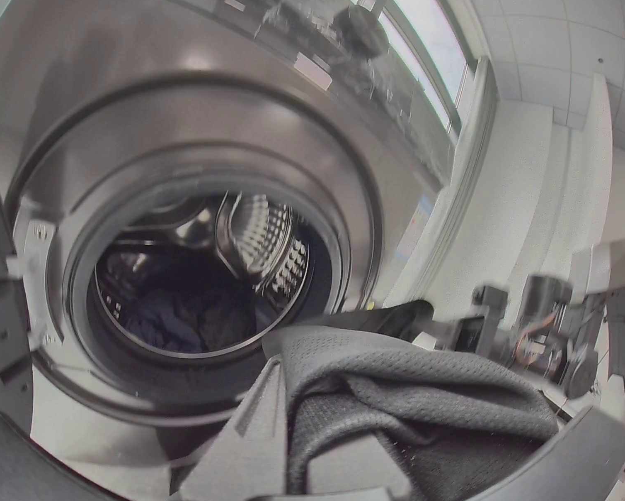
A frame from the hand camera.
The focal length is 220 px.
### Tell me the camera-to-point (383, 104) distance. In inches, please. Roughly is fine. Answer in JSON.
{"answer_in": 8}

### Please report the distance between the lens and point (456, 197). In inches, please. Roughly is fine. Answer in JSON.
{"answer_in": 62}

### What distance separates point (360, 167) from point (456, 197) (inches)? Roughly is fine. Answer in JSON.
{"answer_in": 71}

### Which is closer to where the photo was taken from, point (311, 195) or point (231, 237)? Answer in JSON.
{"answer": "point (311, 195)"}

